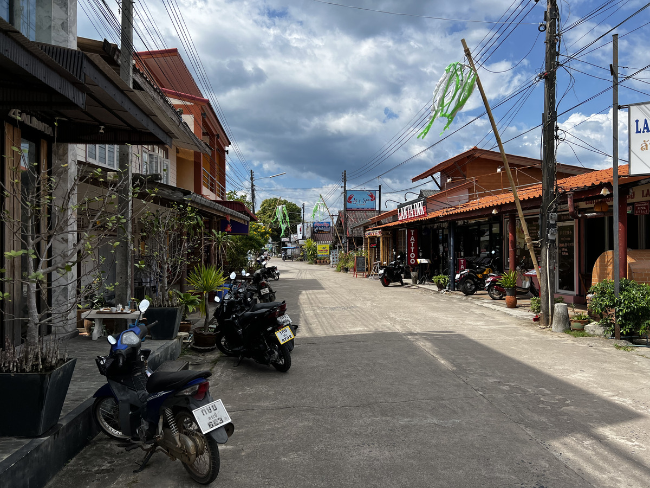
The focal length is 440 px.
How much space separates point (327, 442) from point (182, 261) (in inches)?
201

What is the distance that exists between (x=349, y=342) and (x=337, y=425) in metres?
3.60

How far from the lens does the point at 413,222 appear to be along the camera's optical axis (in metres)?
18.8

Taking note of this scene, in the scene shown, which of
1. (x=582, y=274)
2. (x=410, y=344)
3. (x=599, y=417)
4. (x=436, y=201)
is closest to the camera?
(x=599, y=417)

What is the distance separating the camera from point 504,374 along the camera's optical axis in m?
5.58

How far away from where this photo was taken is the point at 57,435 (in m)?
3.21

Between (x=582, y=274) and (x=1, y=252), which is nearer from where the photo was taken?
(x=1, y=252)

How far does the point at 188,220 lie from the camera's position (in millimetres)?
8367

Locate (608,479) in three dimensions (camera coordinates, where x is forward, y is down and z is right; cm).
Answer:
(305, 164, 198)

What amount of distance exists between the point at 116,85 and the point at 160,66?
1039 centimetres

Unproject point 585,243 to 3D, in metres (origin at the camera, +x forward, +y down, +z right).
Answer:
(11.65, -0.01, 6.96)

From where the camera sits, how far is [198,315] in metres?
10.7

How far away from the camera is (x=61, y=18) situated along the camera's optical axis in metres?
6.40

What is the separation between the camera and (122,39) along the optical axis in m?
6.42

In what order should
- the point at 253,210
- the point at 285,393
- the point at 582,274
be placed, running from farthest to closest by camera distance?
1. the point at 253,210
2. the point at 582,274
3. the point at 285,393

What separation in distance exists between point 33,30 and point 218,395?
221 inches

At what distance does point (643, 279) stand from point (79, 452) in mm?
9339

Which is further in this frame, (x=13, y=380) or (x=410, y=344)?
(x=410, y=344)

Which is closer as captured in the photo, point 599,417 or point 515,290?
point 599,417

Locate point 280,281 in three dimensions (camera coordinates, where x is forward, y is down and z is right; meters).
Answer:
(23.16, 1.97, -2.34)

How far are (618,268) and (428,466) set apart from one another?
6301 mm

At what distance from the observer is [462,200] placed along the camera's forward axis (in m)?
20.6

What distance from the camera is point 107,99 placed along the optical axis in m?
4.45
